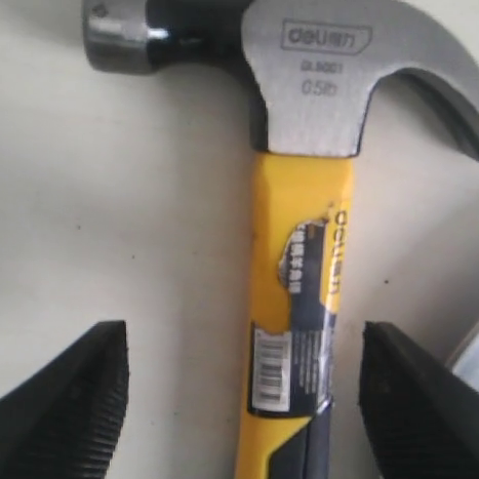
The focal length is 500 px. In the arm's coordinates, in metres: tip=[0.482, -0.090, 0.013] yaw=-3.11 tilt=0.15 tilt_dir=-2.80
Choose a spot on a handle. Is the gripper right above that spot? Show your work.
Handle: at (302, 192)
Where the gripper would land: (242, 327)
Gap right in the image ≈ 0.013 m
Gap up in the image ≈ 0.038 m
Image right, in the arm's axes = (cos(yaw), sin(yaw)) = (cos(-3.11), sin(-3.11)) = (-1.000, -0.032)
Image up, in the arm's axes = (-sin(yaw), cos(yaw)) = (0.032, -1.000)
Move = gap right * image right + gap up * image up = 0.013 * (-1.000, -0.032) + 0.038 * (0.032, -1.000) = (-0.012, -0.038) m
New position = tip + move = (0.482, -0.090) + (-0.012, -0.038) = (0.470, -0.128) m
Distance to move = sqrt((-0.012)^2 + (-0.038)^2) = 0.040 m
Lined up (within 0.02 m)? 0.040 >= 0.02, so no
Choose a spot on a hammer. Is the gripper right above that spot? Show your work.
Hammer: at (311, 61)
Where the gripper would land: (242, 327)
Gap right in the image ≈ 0.014 m
Gap up in the image ≈ 0.068 m
Image right, in the arm's axes = (cos(yaw), sin(yaw)) = (cos(-3.11), sin(-3.11)) = (-1.000, -0.032)
Image up, in the arm's axes = (-sin(yaw), cos(yaw)) = (0.032, -1.000)
Move = gap right * image right + gap up * image up = 0.014 * (-1.000, -0.032) + 0.068 * (0.032, -1.000) = (-0.012, -0.068) m
New position = tip + move = (0.482, -0.090) + (-0.012, -0.068) = (0.470, -0.158) m
Distance to move = sqrt((-0.012)^2 + (-0.068)^2) = 0.069 m
Lined up (within 0.02 m)? 0.069 >= 0.02, so no
